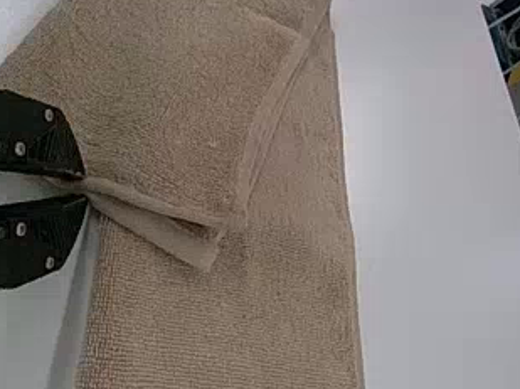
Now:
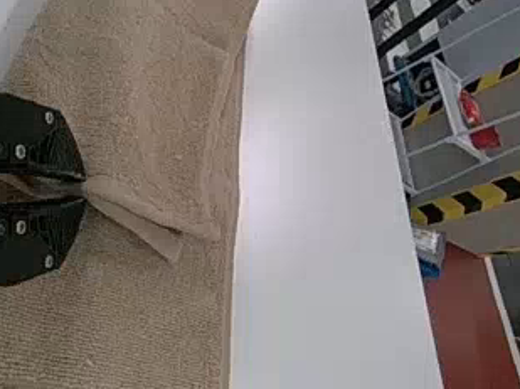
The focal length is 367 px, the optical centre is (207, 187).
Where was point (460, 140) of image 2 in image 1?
out of view
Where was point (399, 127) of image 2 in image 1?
hidden
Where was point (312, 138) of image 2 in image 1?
[430, 165]
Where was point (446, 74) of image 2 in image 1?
out of view
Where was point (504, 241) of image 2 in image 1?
out of view
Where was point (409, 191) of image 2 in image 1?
hidden
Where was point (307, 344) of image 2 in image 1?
out of view
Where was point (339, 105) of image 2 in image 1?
[455, 113]
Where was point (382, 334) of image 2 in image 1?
out of view
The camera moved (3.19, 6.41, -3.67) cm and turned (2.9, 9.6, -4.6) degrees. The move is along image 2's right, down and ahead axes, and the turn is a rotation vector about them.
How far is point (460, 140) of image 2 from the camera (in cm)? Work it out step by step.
In image 1: out of view, so can't triangulate
Estimated depth ≈ 165.6 cm
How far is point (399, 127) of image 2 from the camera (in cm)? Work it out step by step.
In image 1: hidden, so can't triangulate
Estimated depth ≈ 228.5 cm
